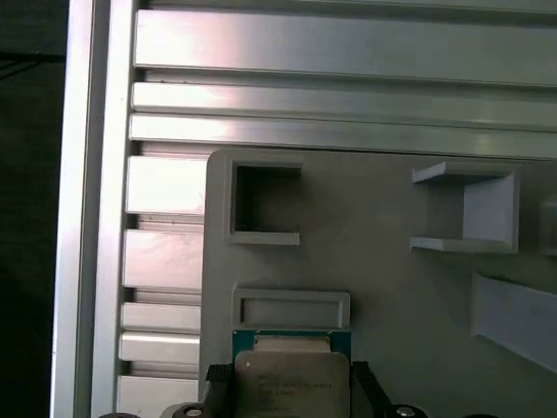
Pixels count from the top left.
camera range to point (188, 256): 0.218 m
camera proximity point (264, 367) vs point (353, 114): point (264, 367)
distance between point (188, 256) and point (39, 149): 1.054 m
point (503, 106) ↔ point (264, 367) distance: 0.187 m
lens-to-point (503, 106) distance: 0.224 m
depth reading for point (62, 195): 0.217 m
